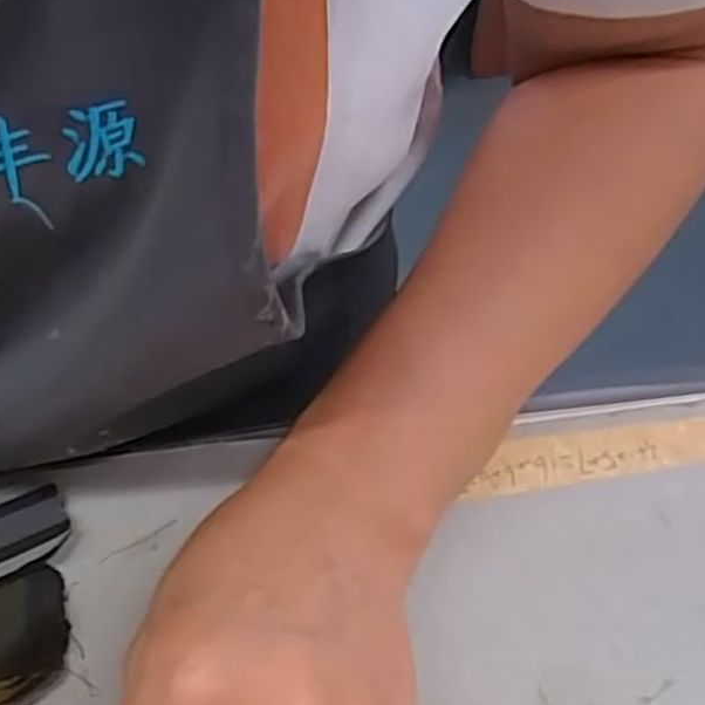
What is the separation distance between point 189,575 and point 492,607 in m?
0.10

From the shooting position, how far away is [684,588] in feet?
0.88

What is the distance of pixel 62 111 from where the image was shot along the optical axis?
0.18 metres

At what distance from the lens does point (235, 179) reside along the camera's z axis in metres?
0.17

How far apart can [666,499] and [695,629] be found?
0.135 feet

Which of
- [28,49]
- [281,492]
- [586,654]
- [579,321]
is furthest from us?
[579,321]

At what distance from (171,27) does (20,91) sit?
3.5cm

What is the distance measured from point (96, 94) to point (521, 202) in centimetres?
14.8

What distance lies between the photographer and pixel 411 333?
0.854ft

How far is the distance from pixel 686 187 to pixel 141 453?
0.20m

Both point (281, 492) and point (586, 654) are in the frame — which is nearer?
point (281, 492)

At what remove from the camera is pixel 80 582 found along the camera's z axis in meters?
0.25

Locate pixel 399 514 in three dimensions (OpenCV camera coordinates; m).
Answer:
(0.012, 0.046, 0.241)

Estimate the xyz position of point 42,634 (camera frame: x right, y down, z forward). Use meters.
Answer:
(-0.093, 0.085, 0.239)

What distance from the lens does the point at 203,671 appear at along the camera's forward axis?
183mm

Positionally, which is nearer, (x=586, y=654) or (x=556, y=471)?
(x=586, y=654)

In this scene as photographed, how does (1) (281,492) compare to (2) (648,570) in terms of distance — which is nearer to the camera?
(1) (281,492)

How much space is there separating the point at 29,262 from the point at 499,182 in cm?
16.1

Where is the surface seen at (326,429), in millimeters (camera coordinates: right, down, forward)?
(-9, 23, 250)

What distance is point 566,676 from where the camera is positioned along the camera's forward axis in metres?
0.25

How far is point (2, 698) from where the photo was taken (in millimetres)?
226

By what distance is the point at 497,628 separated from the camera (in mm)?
259

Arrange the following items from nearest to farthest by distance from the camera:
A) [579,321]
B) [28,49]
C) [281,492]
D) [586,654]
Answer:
1. [28,49]
2. [281,492]
3. [586,654]
4. [579,321]
